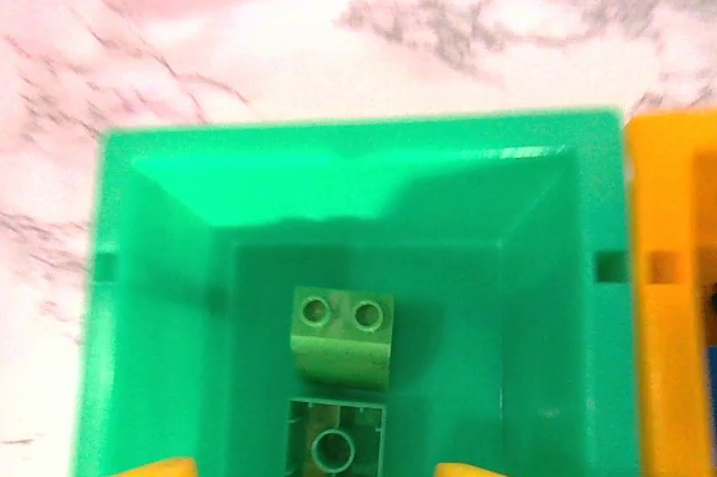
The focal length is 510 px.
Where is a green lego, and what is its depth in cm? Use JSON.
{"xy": [343, 327], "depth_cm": 15.4}
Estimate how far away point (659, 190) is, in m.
0.102
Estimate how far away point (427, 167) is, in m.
0.117
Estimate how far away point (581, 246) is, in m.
0.103
